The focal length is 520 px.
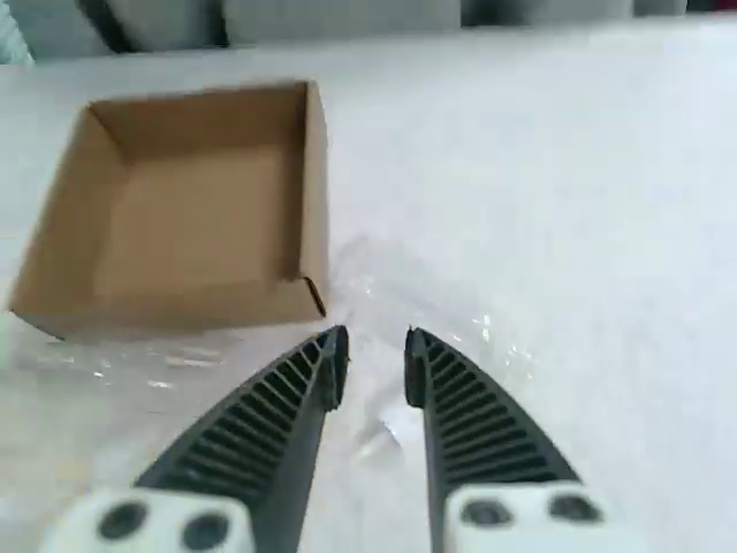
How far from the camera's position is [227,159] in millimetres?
365

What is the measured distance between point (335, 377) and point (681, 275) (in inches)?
9.35

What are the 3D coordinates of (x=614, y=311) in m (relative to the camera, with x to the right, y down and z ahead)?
(0.125, 0.019, 0.278)

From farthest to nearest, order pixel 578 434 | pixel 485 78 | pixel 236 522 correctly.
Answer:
pixel 485 78
pixel 578 434
pixel 236 522

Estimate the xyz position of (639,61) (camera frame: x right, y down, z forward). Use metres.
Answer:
(0.192, -0.159, 0.385)

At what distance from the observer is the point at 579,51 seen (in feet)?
1.30

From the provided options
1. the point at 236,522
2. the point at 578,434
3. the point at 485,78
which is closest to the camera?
the point at 236,522

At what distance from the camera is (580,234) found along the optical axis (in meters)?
0.30

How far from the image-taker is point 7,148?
1.306 feet

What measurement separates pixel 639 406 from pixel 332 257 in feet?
0.59

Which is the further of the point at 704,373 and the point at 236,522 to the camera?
the point at 704,373

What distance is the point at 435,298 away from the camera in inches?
11.45

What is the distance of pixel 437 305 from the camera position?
0.29 meters

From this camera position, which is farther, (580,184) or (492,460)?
(580,184)

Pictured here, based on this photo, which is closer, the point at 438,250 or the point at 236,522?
the point at 236,522

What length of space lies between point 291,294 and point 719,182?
267mm

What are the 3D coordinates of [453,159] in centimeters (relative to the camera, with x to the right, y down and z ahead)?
(4.9, -7.9, 34.9)

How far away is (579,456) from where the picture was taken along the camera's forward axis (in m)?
0.24

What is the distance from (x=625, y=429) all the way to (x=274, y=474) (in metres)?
0.21

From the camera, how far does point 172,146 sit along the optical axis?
0.36m

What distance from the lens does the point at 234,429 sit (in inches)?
3.73

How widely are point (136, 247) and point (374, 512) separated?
0.22 m

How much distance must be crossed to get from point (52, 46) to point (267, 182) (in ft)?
0.85
